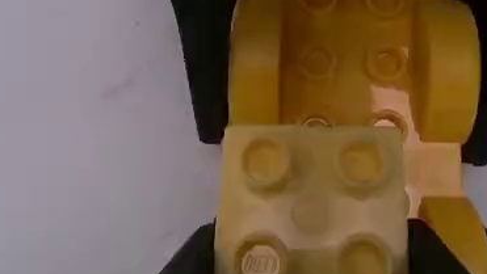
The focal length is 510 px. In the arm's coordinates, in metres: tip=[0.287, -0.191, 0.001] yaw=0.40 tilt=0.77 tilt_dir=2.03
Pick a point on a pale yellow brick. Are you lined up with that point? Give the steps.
Pale yellow brick: at (313, 206)
Going straight down, the gripper lands at: (313, 251)
Gap right in the image ≈ 0.000 m
Gap up in the image ≈ 0.008 m
Image right, in the arm's axes = (cos(yaw), sin(yaw)) = (cos(0.40), sin(0.40)) = (0.921, 0.389)
Image up, in the arm's axes = (-sin(yaw), cos(yaw)) = (-0.389, 0.921)
Move = gap right × image right + gap up × image up = 0.000 × (0.921, 0.389) + 0.008 × (-0.389, 0.921) = (-0.003, 0.007) m
Target = tip + move = (0.287, -0.191) + (-0.003, 0.007) = (0.284, -0.184) m
Distance to move = √((-0.003)² + 0.007²) = 0.008 m
Lined up (within 0.02 m)? 0.008 < 0.02, so yes
